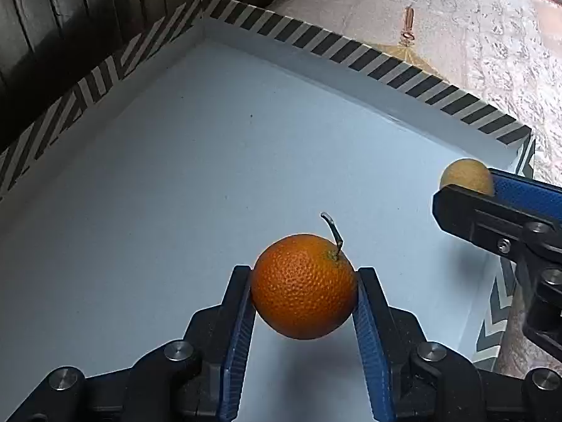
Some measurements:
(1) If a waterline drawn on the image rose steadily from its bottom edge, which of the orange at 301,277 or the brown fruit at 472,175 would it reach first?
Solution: The orange
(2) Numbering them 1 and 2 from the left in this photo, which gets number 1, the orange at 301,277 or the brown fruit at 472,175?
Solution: The orange
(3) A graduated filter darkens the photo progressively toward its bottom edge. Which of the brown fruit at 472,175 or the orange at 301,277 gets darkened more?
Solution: The orange
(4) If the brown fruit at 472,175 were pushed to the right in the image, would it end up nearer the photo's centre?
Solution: No
